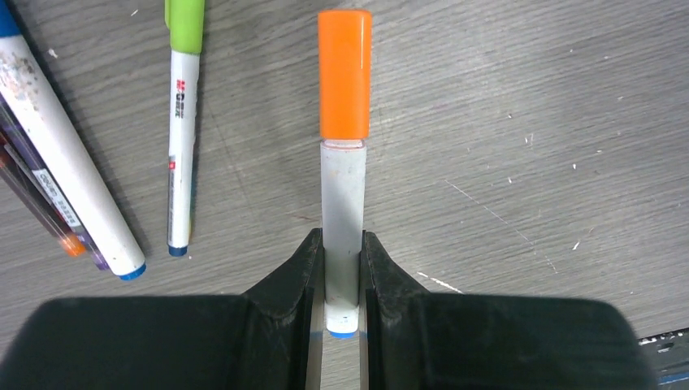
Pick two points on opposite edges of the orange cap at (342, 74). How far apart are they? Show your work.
Real size ≈ 1.2 cm
Edges: (320, 74), (370, 74)
Apparent size = 370 - 320 = 50 px
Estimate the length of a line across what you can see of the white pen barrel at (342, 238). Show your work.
Real size ≈ 1.2 cm
Edges: (322, 238), (361, 238)
Apparent size = 361 - 322 = 39 px
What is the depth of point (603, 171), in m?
0.184
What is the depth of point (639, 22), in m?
0.147
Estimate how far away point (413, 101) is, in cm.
15.6
